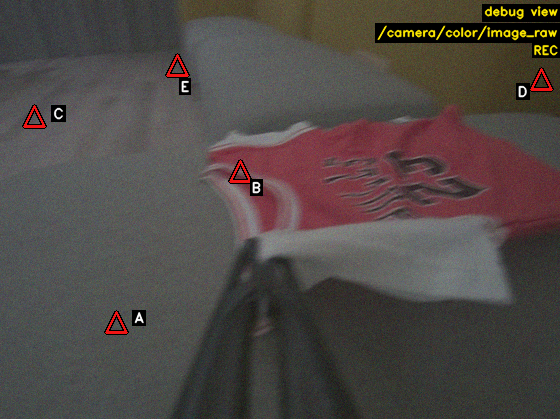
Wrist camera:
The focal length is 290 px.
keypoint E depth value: 2.53 m.
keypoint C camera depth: 1.48 m.
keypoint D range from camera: 0.68 m.
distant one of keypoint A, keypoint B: Keypoint B.
